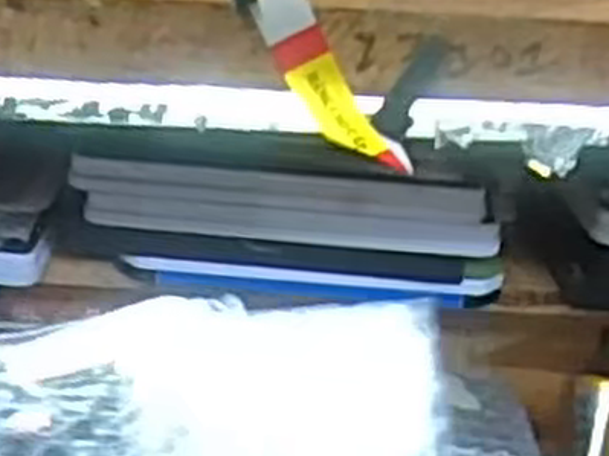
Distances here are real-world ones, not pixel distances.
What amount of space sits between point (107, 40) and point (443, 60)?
62 mm

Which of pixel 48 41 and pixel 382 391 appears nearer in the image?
pixel 48 41

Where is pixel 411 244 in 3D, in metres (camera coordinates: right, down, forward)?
(0.045, 0.007, 0.504)

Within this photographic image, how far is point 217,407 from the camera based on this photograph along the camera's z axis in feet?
0.984

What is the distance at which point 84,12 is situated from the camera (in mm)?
207

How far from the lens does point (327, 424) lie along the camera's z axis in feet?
1.021

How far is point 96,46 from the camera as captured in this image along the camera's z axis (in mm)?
210

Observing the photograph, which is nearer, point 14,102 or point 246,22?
point 246,22

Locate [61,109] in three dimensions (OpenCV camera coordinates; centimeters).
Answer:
(-6.0, -2.9, 28.0)

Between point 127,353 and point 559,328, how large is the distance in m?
0.362

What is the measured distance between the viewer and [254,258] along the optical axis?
506 mm

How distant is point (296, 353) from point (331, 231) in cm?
18.8

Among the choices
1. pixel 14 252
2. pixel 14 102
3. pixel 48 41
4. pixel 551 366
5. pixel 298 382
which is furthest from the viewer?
pixel 551 366

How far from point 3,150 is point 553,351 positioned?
1.008ft

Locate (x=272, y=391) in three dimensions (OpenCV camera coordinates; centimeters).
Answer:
(-0.9, 4.3, 30.9)

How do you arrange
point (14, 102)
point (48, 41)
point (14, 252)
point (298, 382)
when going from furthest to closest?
point (14, 252), point (298, 382), point (14, 102), point (48, 41)

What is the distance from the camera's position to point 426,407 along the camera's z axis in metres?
0.324

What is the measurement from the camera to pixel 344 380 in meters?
0.317

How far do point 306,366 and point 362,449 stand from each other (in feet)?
0.084

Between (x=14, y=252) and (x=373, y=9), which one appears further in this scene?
(x=14, y=252)

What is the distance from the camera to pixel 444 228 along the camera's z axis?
0.503m

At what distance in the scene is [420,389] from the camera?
324 millimetres
